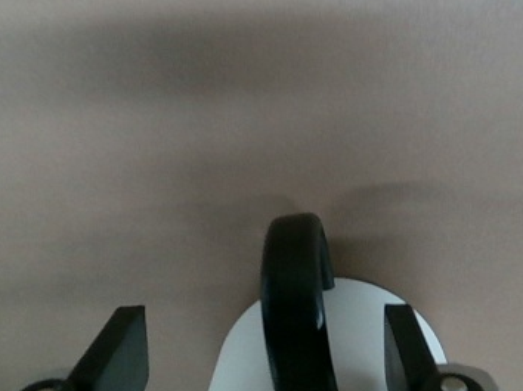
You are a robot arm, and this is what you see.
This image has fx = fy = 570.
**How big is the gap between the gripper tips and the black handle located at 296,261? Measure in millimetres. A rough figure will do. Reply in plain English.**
The gap is 32 mm.

